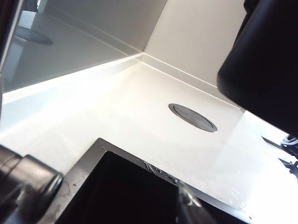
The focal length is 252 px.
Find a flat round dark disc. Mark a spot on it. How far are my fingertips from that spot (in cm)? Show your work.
Where the fingertips would meet: at (104, 192), depth ≈ 9.5 cm
Flat round dark disc: at (192, 117), depth ≈ 79.2 cm
Forward = object depth − fingertip depth = 79.2 − 9.5 = 69.7 cm
Right of the fingertips ≈ 20.8 cm
Down from the fingertips ≈ 4.5 cm
Straight-line distance = √(forward² + right² + down²) = √(69.7² + 20.8² + 4.5²) = 72.9 cm
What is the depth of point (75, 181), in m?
0.311
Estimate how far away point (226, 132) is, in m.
0.795
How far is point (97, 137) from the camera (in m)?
0.434
